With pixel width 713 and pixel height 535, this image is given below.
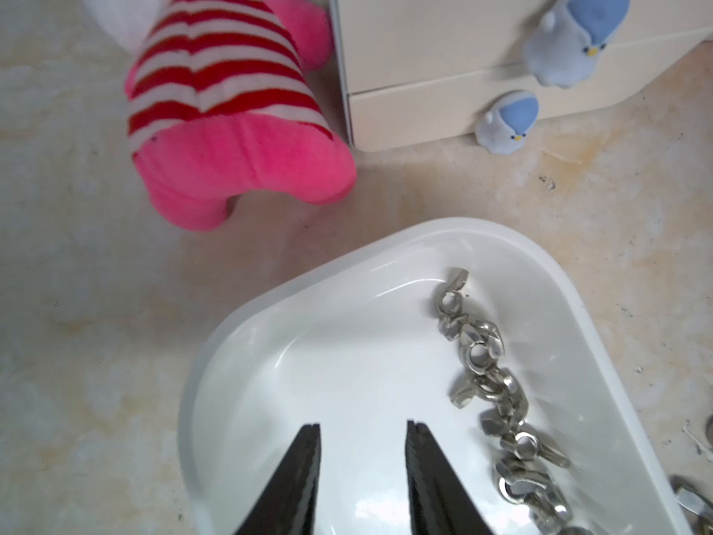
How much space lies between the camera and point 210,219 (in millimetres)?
174

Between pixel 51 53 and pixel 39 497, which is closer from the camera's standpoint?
pixel 39 497

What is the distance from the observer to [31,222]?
0.664ft

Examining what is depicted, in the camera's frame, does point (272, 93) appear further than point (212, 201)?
No

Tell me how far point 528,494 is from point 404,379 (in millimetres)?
90

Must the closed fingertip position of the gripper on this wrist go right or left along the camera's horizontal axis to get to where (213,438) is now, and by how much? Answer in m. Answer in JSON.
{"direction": "left", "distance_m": 0.065}

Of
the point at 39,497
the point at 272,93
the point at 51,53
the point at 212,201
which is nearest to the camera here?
the point at 272,93

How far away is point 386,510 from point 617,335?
0.163 meters

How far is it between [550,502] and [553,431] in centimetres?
3.7

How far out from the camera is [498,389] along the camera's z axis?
16.7 cm

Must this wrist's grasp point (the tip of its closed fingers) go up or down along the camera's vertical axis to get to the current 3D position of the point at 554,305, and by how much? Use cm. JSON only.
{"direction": "up", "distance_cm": 3.6}

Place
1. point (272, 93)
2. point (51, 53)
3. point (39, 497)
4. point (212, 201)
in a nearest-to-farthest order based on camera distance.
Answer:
1. point (272, 93)
2. point (212, 201)
3. point (39, 497)
4. point (51, 53)

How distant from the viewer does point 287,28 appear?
0.146m

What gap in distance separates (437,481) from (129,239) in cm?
21.5

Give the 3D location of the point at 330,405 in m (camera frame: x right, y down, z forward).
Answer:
(-0.015, 0.074, 0.173)

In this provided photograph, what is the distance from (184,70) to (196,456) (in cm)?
13.8

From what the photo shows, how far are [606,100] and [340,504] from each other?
268 mm

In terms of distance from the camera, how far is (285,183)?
0.144 metres

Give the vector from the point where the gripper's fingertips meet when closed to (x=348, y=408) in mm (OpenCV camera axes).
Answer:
(-9, 25, 77)

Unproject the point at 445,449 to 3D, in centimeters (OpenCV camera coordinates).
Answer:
(5.0, 9.6, 16.6)

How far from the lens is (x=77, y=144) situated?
0.206 metres

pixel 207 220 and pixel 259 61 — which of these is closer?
pixel 259 61

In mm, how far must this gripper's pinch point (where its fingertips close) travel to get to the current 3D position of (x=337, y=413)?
84

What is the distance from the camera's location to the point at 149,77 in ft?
0.407

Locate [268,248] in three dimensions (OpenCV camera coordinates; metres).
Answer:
(-0.054, -0.011, 0.188)

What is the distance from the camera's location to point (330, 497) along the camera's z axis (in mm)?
65

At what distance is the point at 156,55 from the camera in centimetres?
12.4
